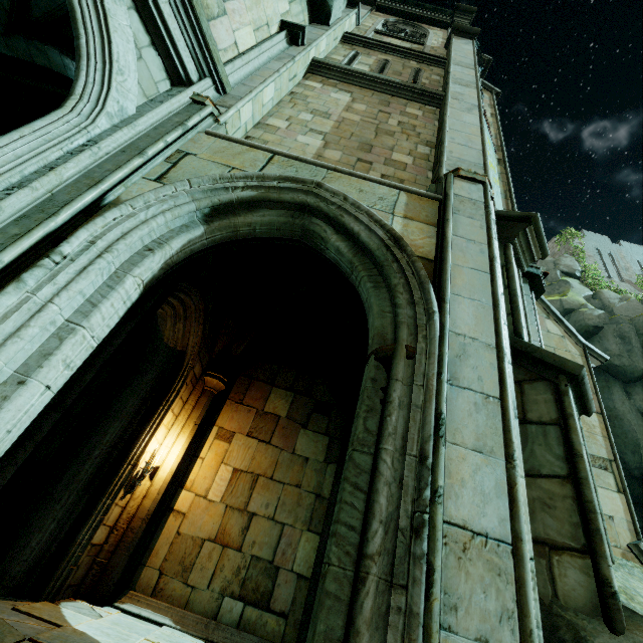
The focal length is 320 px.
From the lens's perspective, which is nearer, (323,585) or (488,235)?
(323,585)

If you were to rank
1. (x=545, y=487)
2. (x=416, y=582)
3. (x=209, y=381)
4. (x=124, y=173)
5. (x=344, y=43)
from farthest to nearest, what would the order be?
(x=344, y=43) > (x=209, y=381) > (x=124, y=173) > (x=545, y=487) > (x=416, y=582)

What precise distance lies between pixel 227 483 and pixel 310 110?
8448 mm

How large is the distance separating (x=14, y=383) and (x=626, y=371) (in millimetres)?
22971

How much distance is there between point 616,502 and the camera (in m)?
7.68

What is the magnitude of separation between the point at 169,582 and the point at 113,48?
28.4 ft

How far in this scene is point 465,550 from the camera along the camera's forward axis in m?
1.86

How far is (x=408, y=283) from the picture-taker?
128 inches

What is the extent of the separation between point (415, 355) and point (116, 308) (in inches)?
108

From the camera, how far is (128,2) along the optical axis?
13.4 feet

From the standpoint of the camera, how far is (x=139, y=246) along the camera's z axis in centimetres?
328

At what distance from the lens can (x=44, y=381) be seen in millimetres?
2457

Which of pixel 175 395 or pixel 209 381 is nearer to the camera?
pixel 175 395

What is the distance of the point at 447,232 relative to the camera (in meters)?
3.67

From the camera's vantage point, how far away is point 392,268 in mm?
3354

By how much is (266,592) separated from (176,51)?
30.9 feet

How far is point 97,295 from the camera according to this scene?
2889 millimetres

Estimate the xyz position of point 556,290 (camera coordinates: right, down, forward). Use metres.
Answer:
(16.26, -2.12, 22.28)

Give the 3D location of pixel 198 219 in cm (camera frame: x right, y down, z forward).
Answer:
(-142, -117, 370)

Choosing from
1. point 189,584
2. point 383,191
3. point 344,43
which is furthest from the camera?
point 344,43

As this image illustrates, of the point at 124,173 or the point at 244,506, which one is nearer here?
the point at 124,173

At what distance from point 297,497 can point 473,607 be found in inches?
251

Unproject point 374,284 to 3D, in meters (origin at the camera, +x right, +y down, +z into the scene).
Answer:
(0.57, -0.40, 3.48)
